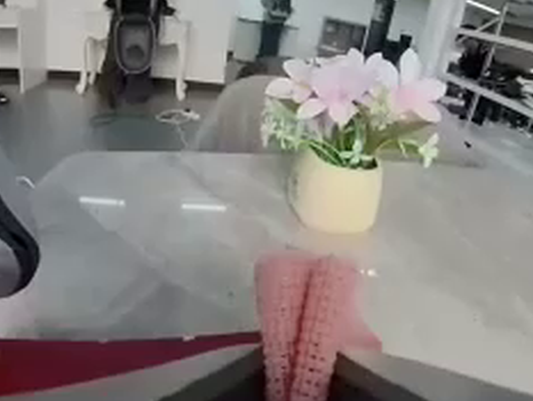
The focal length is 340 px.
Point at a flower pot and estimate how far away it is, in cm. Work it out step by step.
Location: (332, 198)
Edges: (288, 185), (377, 205)
Span in pixels = √((377 − 288)² + (205 − 185)²) = 91 px
Actual span ≈ 10.4 cm
Depth = focal length × actual span / span in pixels = 340 × 10.4 / 91 = 38.9 cm
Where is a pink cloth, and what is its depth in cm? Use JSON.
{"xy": [303, 292], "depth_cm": 9.4}
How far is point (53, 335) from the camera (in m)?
0.20
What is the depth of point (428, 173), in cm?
61.0
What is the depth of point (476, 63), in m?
3.08
